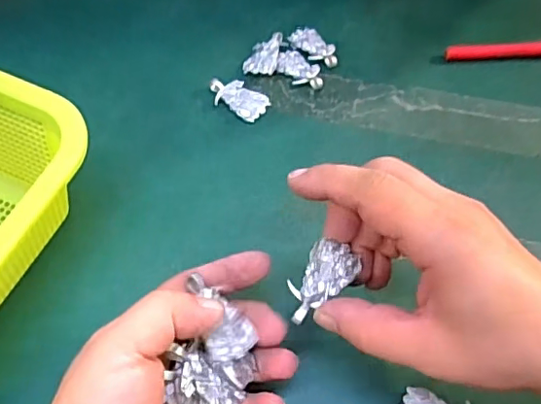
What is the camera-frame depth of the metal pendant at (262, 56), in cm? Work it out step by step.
Opposite edges: (272, 34), (272, 74)
Physical size across the line of sight ≈ 3.0 cm
Apparent size = 74 − 34 = 40 px
Focal length ≈ 550 px
Distance from the camera = focal length × physical size ÷ apparent size = 550 × 3.0 ÷ 40 = 41.2 cm
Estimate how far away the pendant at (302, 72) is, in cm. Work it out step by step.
Opposite edges: (276, 69), (320, 69)
Physical size across the line of sight ≈ 3.2 cm
Apparent size = 320 − 276 = 44 px
Distance from the camera = focal length × physical size ÷ apparent size = 550 × 3.2 ÷ 44 = 40.0 cm
